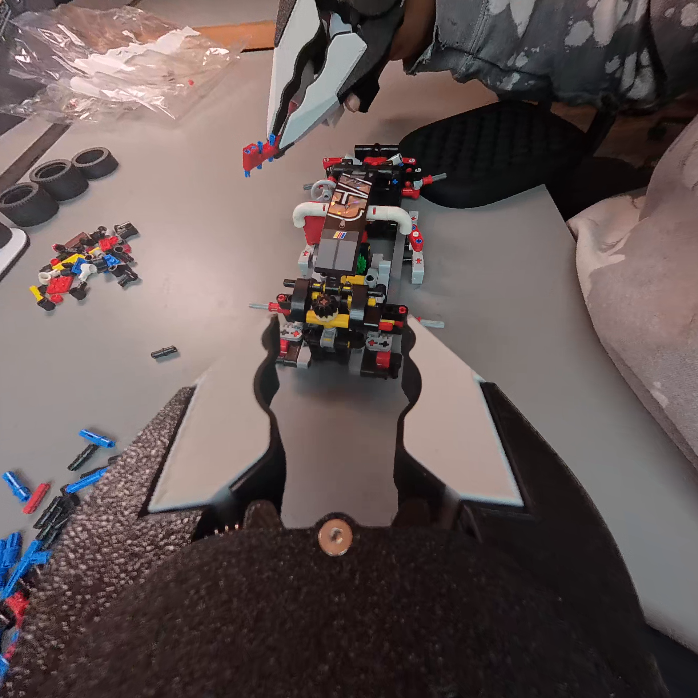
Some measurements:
**Question:** Find the distance between point (x=357, y=292) and the camera. Use inches.
**Answer:** 6 inches.

**Question:** Can you tell how far point (x=652, y=480) is from the camera? Use inches.
**Answer:** 6 inches.

**Question:** Point (x=49, y=31) further away than point (x=473, y=490)?
**Answer:** Yes.

**Question:** camera distance: point (x=46, y=81) less than point (x=417, y=49)?
**Answer:** No.

**Question:** Please compute the straight-line distance between point (x=49, y=31) and point (x=476, y=9). Use inches.
**Answer:** 22 inches.

